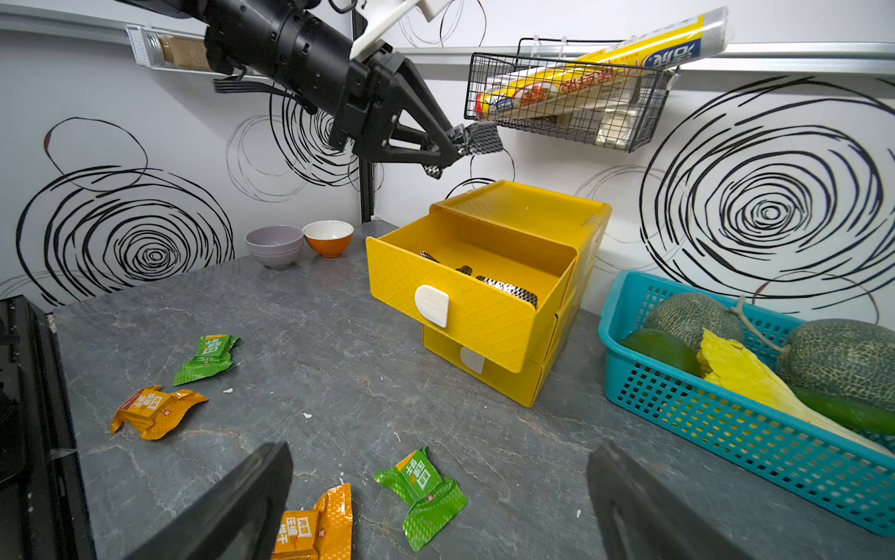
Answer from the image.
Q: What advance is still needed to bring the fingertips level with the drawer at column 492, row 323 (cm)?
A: 15.9 cm
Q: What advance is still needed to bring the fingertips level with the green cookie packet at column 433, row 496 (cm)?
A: 12.7 cm
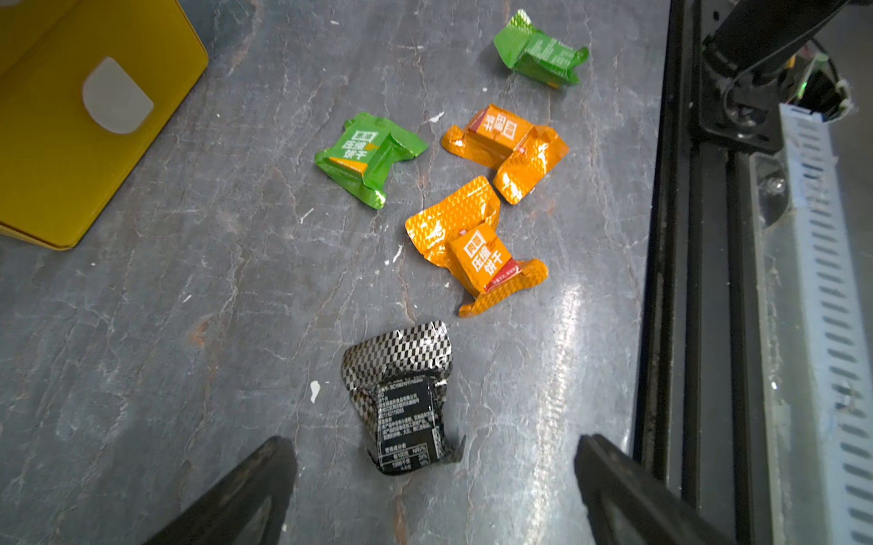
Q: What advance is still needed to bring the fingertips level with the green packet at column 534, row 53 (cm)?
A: 26.3 cm
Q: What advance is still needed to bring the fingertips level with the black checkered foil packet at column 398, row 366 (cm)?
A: 7.5 cm
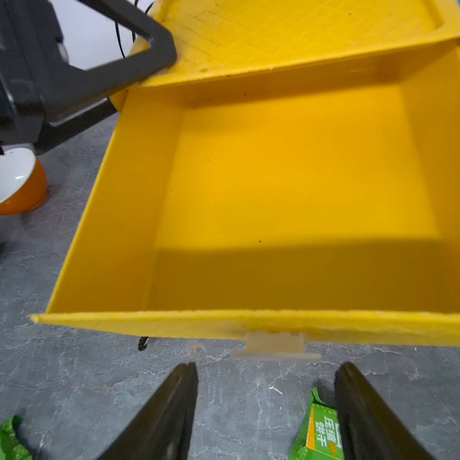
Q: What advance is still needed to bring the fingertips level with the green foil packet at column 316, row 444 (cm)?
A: 5.6 cm
